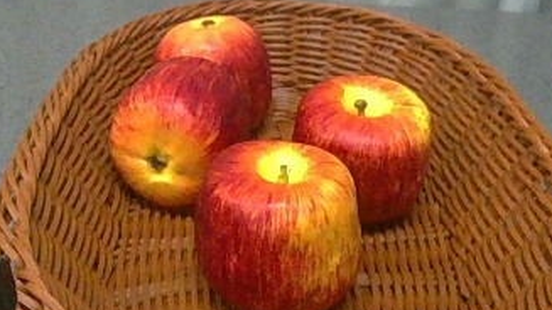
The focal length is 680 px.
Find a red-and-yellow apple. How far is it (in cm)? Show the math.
Position in the image: (183, 112)
Endpoints: (130, 184), (223, 66)
Span in pixels = √((223 - 130)² + (184 - 66)²) = 150 px
Physical span ≈ 7.4 cm
Depth = focal length · physical span / span in pixels = 680 · 7.4 / 150 = 33.5 cm
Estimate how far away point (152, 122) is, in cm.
31.1
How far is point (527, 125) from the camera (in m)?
0.318
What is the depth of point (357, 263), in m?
0.267
